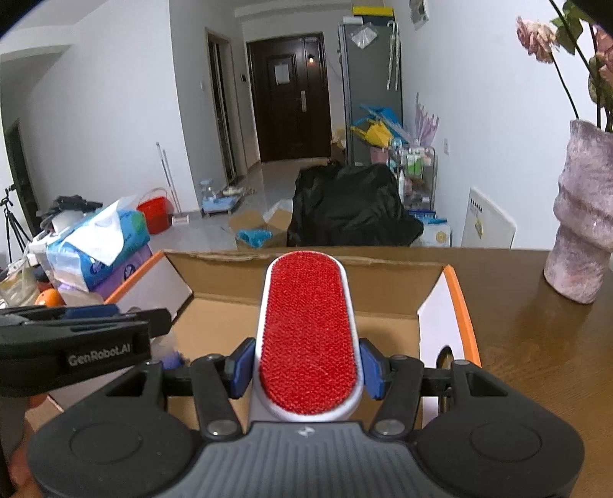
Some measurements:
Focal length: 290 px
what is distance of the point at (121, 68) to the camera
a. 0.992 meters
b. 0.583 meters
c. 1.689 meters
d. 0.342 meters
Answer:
c
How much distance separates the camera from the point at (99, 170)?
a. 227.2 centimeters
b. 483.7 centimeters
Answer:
a
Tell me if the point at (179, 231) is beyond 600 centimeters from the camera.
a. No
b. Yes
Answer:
a
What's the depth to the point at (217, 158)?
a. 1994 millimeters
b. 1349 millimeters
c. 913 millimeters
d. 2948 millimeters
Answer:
d
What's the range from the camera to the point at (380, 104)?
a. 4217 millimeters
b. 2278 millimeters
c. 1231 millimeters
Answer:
b
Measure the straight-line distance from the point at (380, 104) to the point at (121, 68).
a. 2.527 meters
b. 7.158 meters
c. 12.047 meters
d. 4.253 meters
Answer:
a
